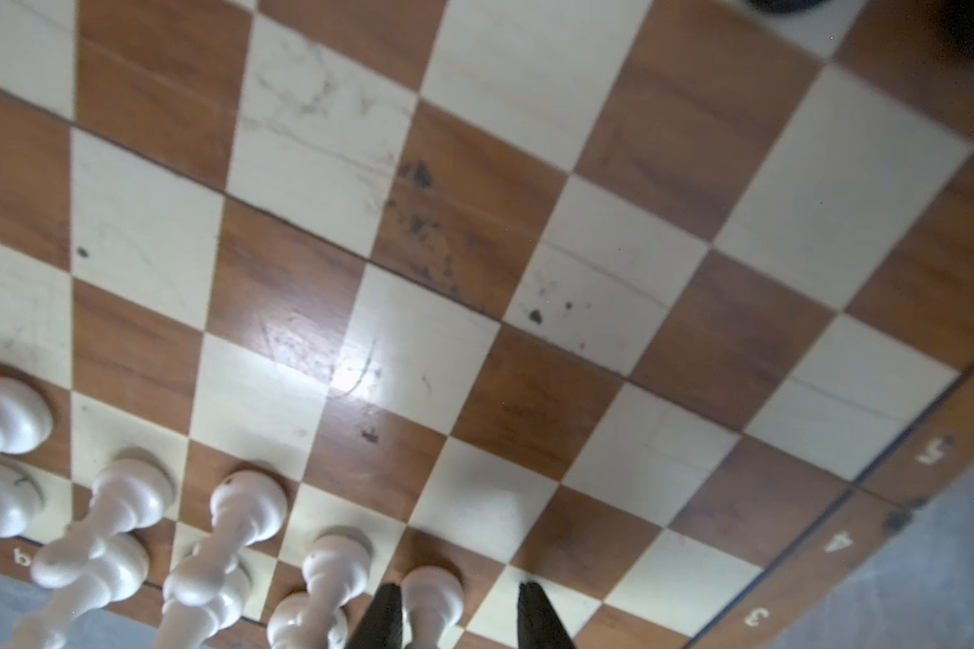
Does the extended centerline of the gripper come within 0.02 m of the board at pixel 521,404? Answer yes or no.
Answer: No
how far should the hand go to the side and up or down to be in front of the white pawn
Report lengths in metres.
Answer: Move 0.006 m left and 0.003 m down.
if the hand moves 0.02 m straight ahead, does it still fall short of the board
Answer yes or no.
Answer: No
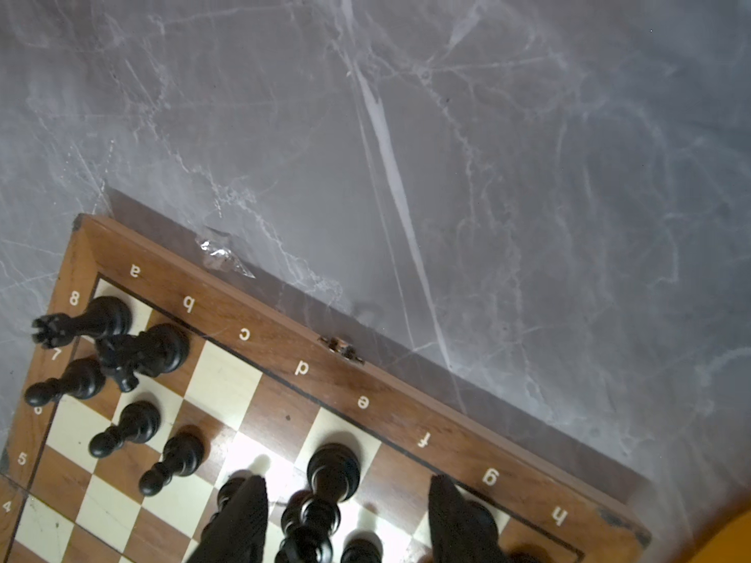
Does the extended centerline of the gripper come within 0.04 m of the rook? Answer yes or no.
Answer: No
how far should the hand go to the side and up or down to be in front of the knight
Report lengths in metres.
Answer: Move 0.068 m left and 0.017 m up.
if the hand moves 0.094 m straight ahead, does it still fall short of the board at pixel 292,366
Answer yes or no.
Answer: No
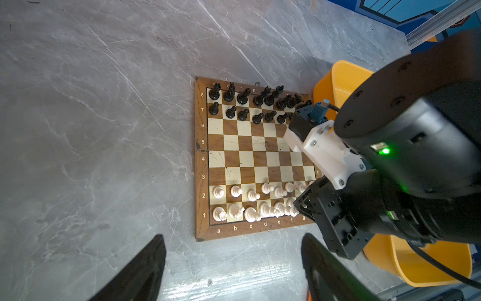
Does the extended centerline of the gripper come within 0.035 m of the board at pixel 250,158? Answer yes or no.
Answer: No
if the hand moves 0.1 m straight ahead, does it still fall short of the board at pixel 250,158
Answer yes or no.
Answer: Yes
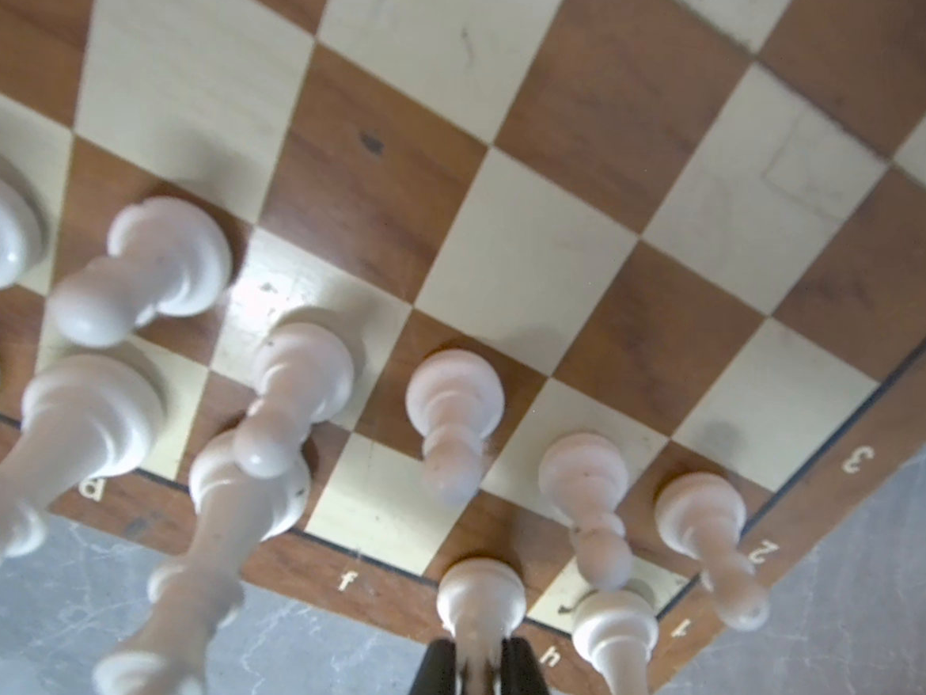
Does the extended centerline of the gripper come within 0.017 m of the white rook at pixel 618,631? Answer yes or no.
Answer: No
